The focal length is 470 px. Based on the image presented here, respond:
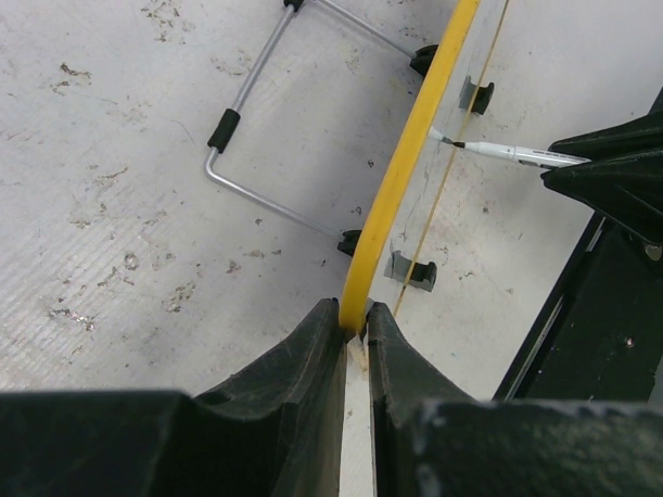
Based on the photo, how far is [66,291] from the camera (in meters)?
0.254

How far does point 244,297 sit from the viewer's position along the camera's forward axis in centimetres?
28.9

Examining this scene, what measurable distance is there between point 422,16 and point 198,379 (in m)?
0.314

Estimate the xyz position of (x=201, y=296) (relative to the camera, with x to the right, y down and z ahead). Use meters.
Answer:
(-0.075, 0.028, 0.279)

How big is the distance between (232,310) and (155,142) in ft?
0.352

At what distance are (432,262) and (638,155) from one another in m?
0.141

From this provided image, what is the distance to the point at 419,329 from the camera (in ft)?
1.103

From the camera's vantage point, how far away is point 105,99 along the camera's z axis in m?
0.273

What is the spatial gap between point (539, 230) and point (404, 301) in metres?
0.155

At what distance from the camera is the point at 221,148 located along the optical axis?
292mm

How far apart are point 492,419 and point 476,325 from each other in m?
0.344

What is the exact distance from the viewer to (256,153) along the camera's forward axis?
303 mm

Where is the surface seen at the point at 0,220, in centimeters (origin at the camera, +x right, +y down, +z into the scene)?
(-16.4, -1.4, 24.7)

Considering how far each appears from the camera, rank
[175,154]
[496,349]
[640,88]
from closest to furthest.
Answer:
[175,154], [496,349], [640,88]

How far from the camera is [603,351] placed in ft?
1.339

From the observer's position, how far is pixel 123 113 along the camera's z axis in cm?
27.6

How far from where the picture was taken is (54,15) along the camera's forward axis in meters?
0.269

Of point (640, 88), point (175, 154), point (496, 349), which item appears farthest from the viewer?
point (640, 88)

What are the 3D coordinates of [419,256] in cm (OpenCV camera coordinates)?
(6.6, 0.6, 34.4)

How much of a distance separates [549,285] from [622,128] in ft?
0.586

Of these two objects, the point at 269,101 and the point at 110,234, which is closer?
the point at 110,234

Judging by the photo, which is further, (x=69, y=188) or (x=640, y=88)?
(x=640, y=88)

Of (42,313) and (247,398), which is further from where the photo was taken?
(42,313)
